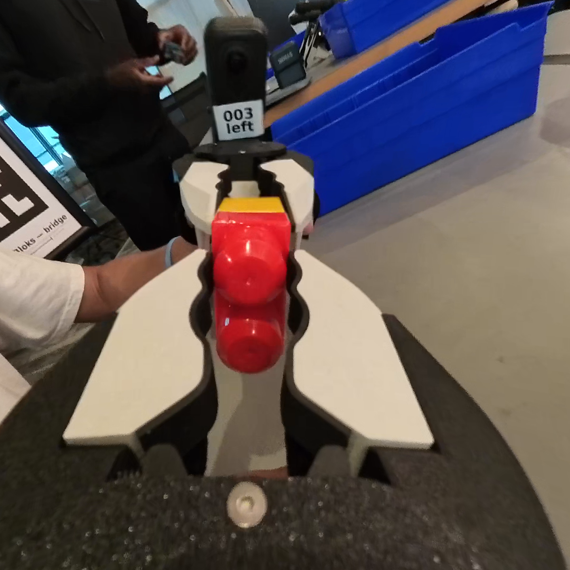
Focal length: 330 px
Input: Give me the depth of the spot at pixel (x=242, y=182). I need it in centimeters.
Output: About 25.2 centimeters.
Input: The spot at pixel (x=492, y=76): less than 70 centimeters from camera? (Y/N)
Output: Y
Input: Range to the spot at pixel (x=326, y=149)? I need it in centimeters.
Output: It's 37.7 centimeters away.
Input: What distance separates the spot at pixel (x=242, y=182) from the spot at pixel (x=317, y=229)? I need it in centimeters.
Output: It comes to 17.6 centimeters.
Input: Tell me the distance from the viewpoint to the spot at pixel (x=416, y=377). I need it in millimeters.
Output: Close to 78 millimeters.
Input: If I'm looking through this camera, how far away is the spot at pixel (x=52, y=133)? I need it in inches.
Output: I'd estimate 166.2 inches.
